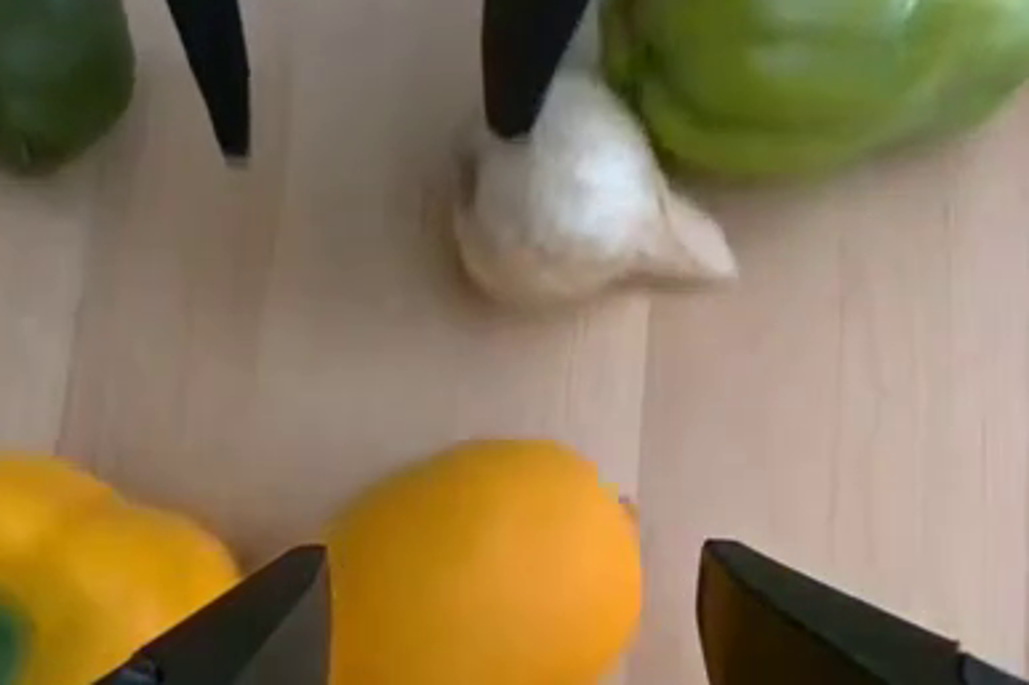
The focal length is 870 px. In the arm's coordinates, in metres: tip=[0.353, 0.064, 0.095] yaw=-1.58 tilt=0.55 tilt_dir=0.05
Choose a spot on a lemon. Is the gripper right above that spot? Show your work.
Lemon: at (481, 590)
Going straight down, the gripper lands at: (498, 605)
Error right in the picture ~ -0.003 m
Error up in the picture ~ 0.003 m
Picture right, in the arm's axes = (cos(yaw), sin(yaw)) = (cos(-1.58), sin(-1.58)) = (-0.009, -1.000)
Picture up, in the arm's axes = (-sin(yaw), cos(yaw)) = (1.000, -0.009)
Move = error right * picture right + error up * picture up = -0.003 * (-0.009, -1.000) + 0.003 * (1.000, -0.009) = (0.003, 0.003) m
Target = tip + move = (0.353, 0.064) + (0.003, 0.003) = (0.356, 0.067) m
Length of the move = sqrt(0.003**2 + 0.003**2) = 0.004 m
Lined up (within 0.02 m)? 0.004 < 0.02, so yes
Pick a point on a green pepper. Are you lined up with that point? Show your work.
Green pepper: at (827, 54)
Going straight down, the gripper lands at: (498, 605)
Error right in the picture ~ 0.065 m
Error up in the picture ~ 0.107 m
Picture right, in the arm's axes = (cos(yaw), sin(yaw)) = (cos(-1.58), sin(-1.58)) = (-0.009, -1.000)
Picture up, in the arm's axes = (-sin(yaw), cos(yaw)) = (1.000, -0.009)
Move = error right * picture right + error up * picture up = 0.065 * (-0.009, -1.000) + 0.107 * (1.000, -0.009) = (0.106, -0.066) m
Target = tip + move = (0.353, 0.064) + (0.106, -0.066) = (0.459, -0.002) m
Length of the move = sqrt(0.106**2 + (-0.066)**2) = 0.125 m
Lined up (within 0.02 m)? 0.125 >= 0.02, so no
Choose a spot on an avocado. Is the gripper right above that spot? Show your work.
Avocado: at (3, 65)
Going straight down, the gripper lands at: (498, 605)
Error right in the picture ~ -0.103 m
Error up in the picture ~ 0.111 m
Picture right, in the arm's axes = (cos(yaw), sin(yaw)) = (cos(-1.58), sin(-1.58)) = (-0.009, -1.000)
Picture up, in the arm's axes = (-sin(yaw), cos(yaw)) = (1.000, -0.009)
Move = error right * picture right + error up * picture up = -0.103 * (-0.009, -1.000) + 0.111 * (1.000, -0.009) = (0.112, 0.102) m
Target = tip + move = (0.353, 0.064) + (0.112, 0.102) = (0.465, 0.166) m
Length of the move = sqrt(0.112**2 + 0.102**2) = 0.151 m
Lined up (within 0.02 m)? 0.151 >= 0.02, so no
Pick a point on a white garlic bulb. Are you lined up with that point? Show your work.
White garlic bulb: at (574, 195)
Going straight down, the gripper lands at: (498, 605)
Error right in the picture ~ 0.016 m
Error up in the picture ~ 0.081 m
Picture right, in the arm's axes = (cos(yaw), sin(yaw)) = (cos(-1.58), sin(-1.58)) = (-0.009, -1.000)
Picture up, in the arm's axes = (-sin(yaw), cos(yaw)) = (1.000, -0.009)
Move = error right * picture right + error up * picture up = 0.016 * (-0.009, -1.000) + 0.081 * (1.000, -0.009) = (0.081, -0.017) m
Target = tip + move = (0.353, 0.064) + (0.081, -0.017) = (0.434, 0.047) m
Length of the move = sqrt(0.081**2 + (-0.017)**2) = 0.083 m
Lined up (within 0.02 m)? 0.083 >= 0.02, so no
